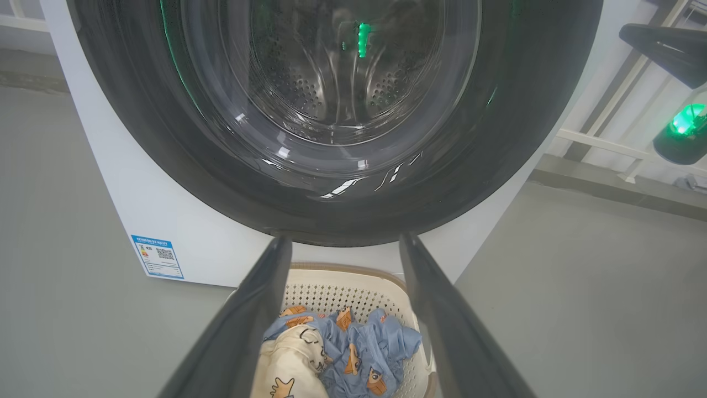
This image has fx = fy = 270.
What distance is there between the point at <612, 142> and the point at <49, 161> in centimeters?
215.2
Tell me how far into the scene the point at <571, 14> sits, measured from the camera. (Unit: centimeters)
21.5
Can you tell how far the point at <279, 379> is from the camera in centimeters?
36.1
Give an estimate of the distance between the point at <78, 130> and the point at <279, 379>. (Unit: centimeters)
104.6
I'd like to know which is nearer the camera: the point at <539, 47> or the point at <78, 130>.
point at <539, 47>
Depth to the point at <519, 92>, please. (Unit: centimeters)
26.4
